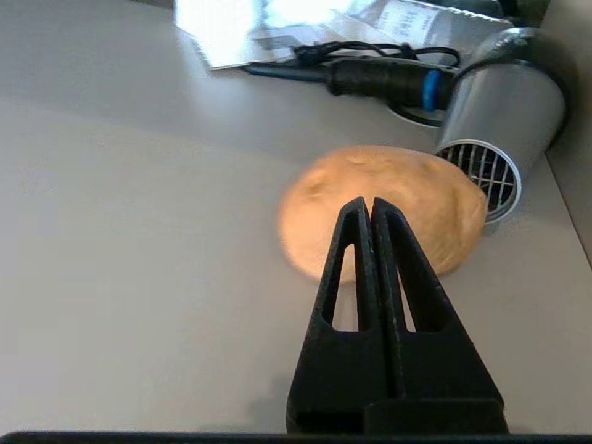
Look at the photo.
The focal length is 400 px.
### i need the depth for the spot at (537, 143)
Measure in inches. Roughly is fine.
about 9 inches

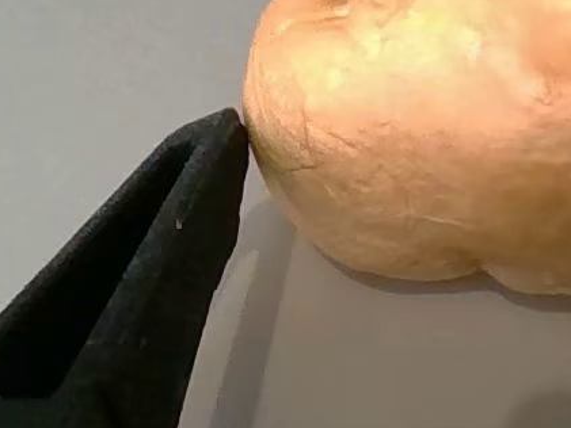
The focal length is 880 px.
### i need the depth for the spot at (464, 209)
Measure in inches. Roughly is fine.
about 5 inches

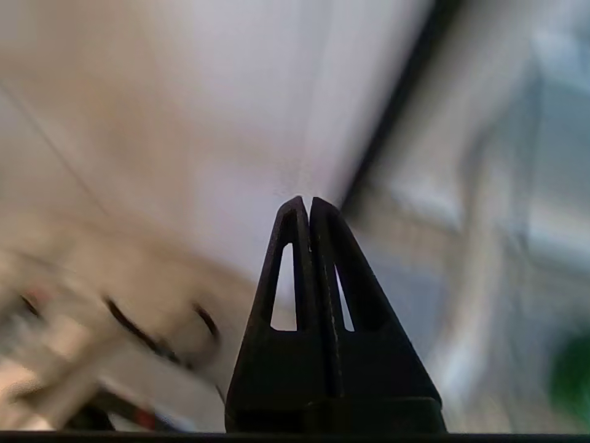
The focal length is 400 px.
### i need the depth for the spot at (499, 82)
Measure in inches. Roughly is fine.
about 13 inches

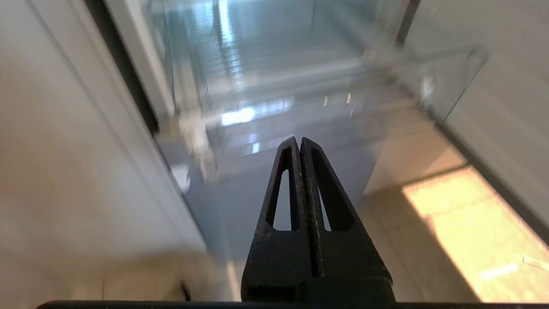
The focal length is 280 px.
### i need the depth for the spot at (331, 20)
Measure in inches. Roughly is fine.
about 25 inches

